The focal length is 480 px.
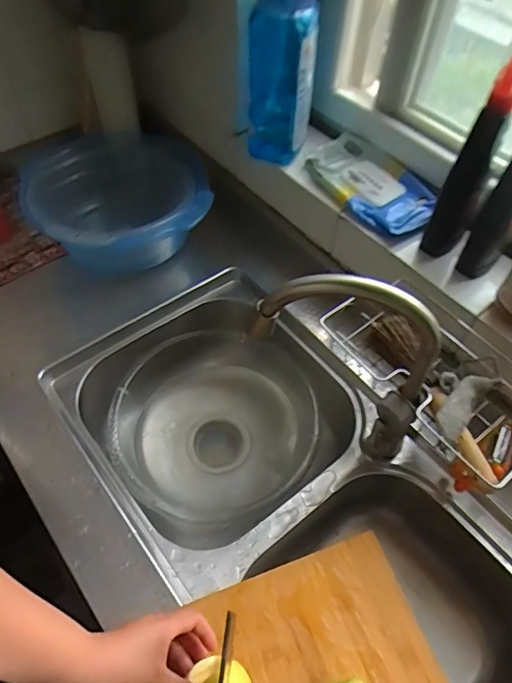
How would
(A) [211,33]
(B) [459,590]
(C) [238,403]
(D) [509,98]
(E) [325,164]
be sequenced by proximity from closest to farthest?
(D) [509,98], (B) [459,590], (E) [325,164], (C) [238,403], (A) [211,33]

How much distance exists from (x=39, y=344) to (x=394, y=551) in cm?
68.0

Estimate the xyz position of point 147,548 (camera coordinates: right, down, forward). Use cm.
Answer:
(-13.0, 24.8, 57.0)

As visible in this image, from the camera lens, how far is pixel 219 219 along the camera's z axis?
93.3 centimetres

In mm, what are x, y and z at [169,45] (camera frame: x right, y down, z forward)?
(-155, -531, 887)

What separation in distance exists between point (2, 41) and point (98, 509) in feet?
1.908

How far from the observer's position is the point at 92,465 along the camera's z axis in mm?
617

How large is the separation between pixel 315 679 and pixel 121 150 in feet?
2.746

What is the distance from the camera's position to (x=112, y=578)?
0.545 metres

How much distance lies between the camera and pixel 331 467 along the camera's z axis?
2.139 ft

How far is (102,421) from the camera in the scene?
71.1 cm

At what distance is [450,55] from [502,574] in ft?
2.549

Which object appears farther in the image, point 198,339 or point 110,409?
point 198,339

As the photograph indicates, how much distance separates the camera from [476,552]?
0.612 m

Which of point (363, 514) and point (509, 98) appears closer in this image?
point (509, 98)

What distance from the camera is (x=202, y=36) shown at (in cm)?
93.9

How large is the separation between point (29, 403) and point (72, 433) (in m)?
0.085

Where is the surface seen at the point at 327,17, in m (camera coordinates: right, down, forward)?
(0.110, -0.498, 0.756)

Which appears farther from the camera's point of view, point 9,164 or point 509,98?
point 9,164

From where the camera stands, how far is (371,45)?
2.776ft

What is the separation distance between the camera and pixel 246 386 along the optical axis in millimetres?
871

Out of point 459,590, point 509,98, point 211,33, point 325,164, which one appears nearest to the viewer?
point 509,98

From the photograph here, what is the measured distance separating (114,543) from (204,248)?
551 mm
